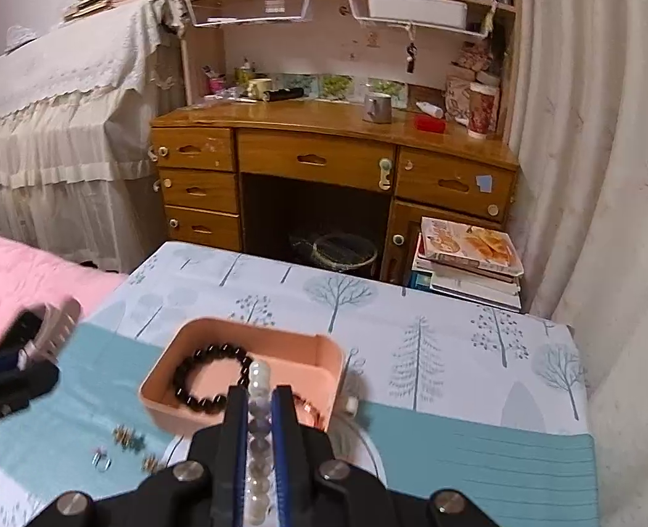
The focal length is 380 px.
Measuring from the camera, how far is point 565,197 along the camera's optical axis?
740 millimetres

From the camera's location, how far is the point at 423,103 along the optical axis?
1.34 m

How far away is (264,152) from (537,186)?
2.614 ft

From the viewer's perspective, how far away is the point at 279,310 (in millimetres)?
479

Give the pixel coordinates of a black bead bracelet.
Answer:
[211, 376]

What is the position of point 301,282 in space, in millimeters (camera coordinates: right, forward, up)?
(-31, 532, -27)

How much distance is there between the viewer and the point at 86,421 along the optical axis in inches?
12.27

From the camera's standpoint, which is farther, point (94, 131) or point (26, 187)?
point (26, 187)

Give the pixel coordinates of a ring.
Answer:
(102, 460)

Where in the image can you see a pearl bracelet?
(258,429)

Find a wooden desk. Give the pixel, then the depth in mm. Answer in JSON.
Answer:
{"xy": [331, 170], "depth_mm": 1093}

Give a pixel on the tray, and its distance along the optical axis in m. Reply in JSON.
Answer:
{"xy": [319, 352], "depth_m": 0.390}

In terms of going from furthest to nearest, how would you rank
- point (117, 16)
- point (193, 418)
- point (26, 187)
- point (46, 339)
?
1. point (26, 187)
2. point (117, 16)
3. point (193, 418)
4. point (46, 339)

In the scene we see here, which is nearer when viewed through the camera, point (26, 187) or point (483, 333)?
point (483, 333)

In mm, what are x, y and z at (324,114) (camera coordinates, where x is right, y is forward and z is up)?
(14, 1201, 499)

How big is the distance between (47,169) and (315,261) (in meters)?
1.21

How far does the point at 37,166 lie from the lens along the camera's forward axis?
4.157 feet

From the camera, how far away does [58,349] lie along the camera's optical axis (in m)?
0.15

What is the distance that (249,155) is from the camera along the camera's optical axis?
114.3cm

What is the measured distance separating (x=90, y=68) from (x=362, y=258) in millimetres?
1309

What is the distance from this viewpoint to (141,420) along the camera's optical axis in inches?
12.78

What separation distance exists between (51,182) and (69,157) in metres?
0.19
